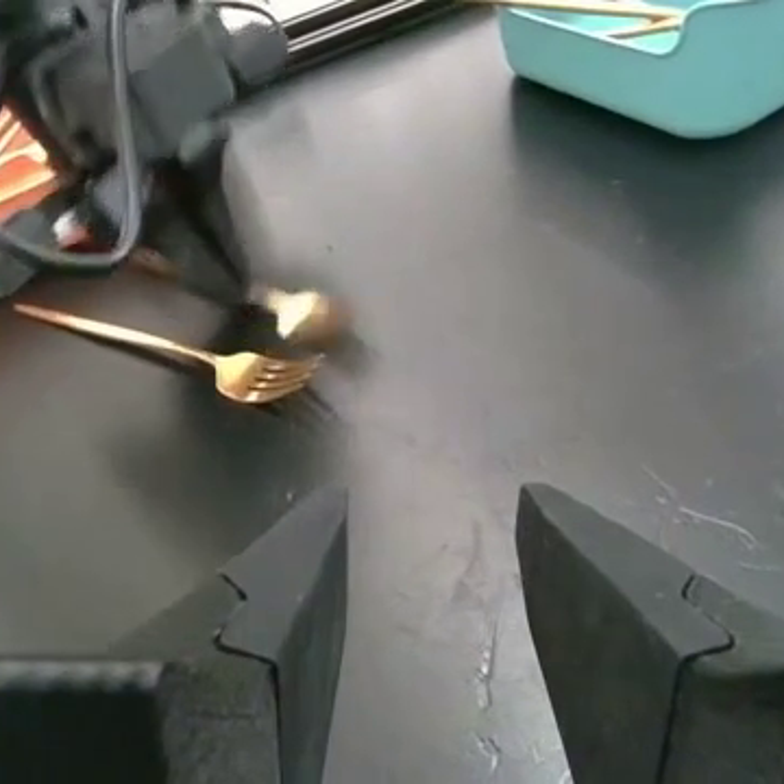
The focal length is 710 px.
What direction should the gripper shift laterally to get farther from the teal bin at (695, 79)?
Answer:
left
In the camera image, which side of the gripper is the gold fork at (255, 380) on: left or right?
Answer:
left
For reaching the gold fork at (255, 380), does the teal bin at (695, 79) go up or down in the picture?
Answer:
down
